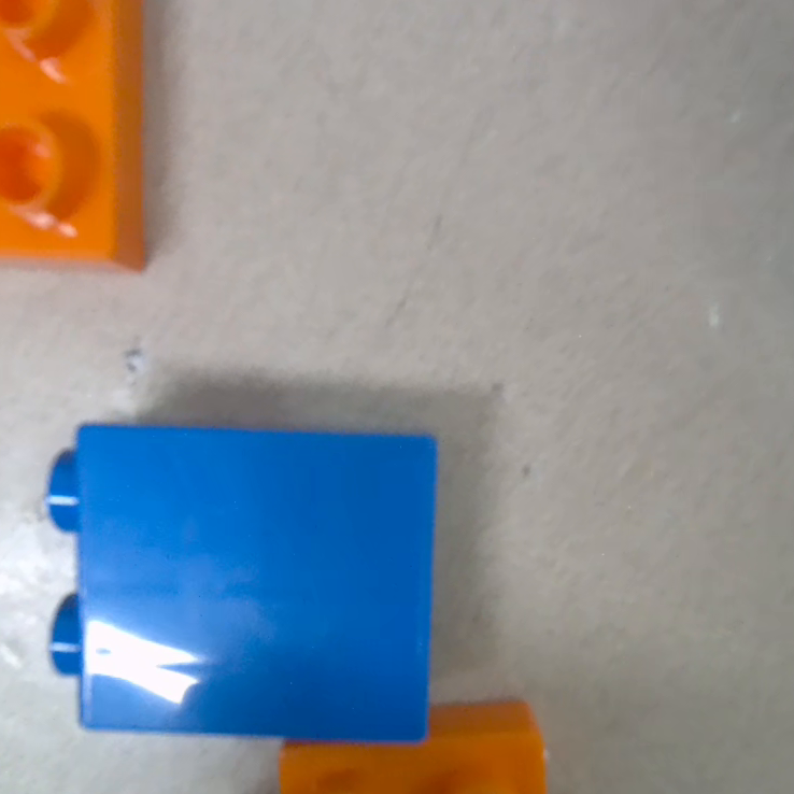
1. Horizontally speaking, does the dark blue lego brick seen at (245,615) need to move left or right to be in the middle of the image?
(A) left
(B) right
B
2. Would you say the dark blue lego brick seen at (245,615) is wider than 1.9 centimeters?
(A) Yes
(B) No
A
